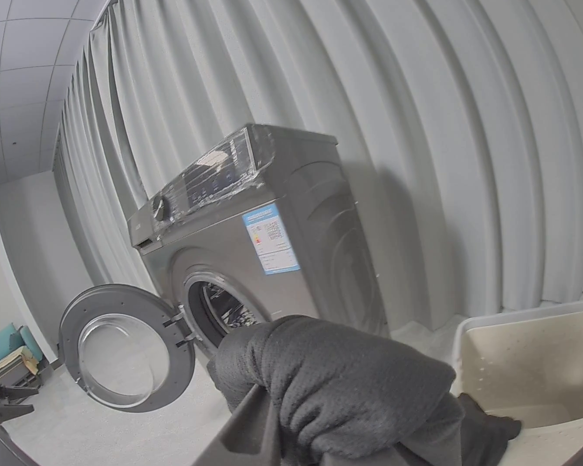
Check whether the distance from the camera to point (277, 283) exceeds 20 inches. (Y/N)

N.

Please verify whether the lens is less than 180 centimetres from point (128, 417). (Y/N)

Y.

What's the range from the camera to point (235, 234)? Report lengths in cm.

39.3 centimetres.

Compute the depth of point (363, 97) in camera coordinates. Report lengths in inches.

27.8 inches.

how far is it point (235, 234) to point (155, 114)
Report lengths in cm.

126.7 centimetres.

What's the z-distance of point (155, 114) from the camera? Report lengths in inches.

45.5 inches.

